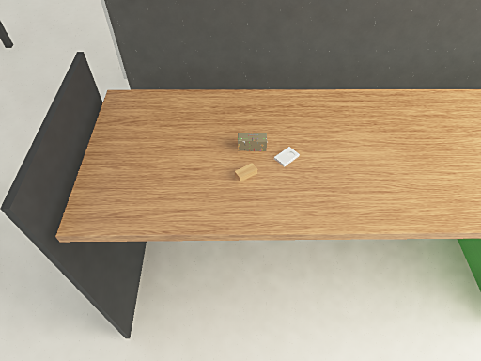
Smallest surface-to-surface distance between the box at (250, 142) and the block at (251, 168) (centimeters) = 6.0
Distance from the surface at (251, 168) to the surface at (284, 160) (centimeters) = 10.1
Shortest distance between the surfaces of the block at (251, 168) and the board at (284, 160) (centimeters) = 6.9
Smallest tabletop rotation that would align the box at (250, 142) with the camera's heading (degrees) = 89
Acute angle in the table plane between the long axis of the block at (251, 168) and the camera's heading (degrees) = 57
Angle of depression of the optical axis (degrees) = 52
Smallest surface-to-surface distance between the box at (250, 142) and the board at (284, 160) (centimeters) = 3.5
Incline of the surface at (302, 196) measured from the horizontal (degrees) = 0
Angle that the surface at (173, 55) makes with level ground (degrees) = 90
